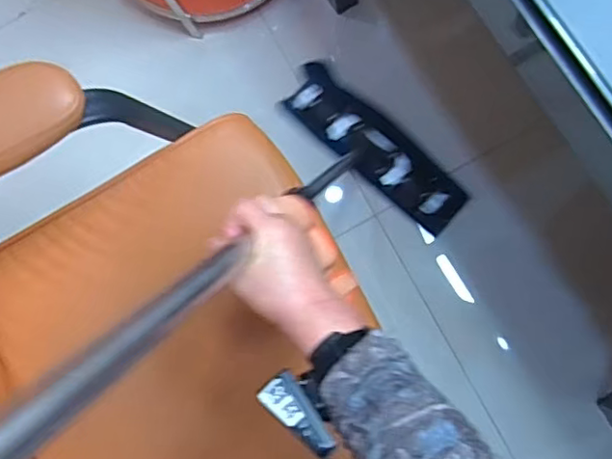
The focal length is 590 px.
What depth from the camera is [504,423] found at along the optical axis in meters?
1.372

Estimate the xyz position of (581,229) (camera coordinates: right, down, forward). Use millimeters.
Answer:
(563, 0, 1148)

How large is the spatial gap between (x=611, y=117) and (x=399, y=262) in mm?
816

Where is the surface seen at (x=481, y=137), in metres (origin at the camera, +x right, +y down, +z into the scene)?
(0.385, -0.200, 1.241)

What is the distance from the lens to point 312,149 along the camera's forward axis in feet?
4.290

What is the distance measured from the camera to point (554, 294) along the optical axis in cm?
124.1

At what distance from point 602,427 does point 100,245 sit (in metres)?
1.065

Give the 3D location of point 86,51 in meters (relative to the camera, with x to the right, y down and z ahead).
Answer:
(-0.512, -0.428, 1.470)

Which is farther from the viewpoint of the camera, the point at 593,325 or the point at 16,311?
the point at 593,325

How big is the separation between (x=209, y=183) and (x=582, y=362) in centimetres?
89.2

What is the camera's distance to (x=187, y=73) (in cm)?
140.8

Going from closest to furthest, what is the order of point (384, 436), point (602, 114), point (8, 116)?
point (384, 436) < point (602, 114) < point (8, 116)

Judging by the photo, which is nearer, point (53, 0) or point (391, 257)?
point (391, 257)

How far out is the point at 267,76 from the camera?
1.346 meters

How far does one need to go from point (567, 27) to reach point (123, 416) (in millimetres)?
709

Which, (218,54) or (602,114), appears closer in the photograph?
(602,114)

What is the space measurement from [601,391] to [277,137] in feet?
2.911

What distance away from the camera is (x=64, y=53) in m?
1.471

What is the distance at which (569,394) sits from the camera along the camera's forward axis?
1.263m

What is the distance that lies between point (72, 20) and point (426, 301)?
1.067 m

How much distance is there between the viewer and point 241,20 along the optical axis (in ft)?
4.500

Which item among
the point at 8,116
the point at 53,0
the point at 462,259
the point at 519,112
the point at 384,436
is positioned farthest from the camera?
the point at 53,0

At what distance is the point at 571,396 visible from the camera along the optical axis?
49.67 inches
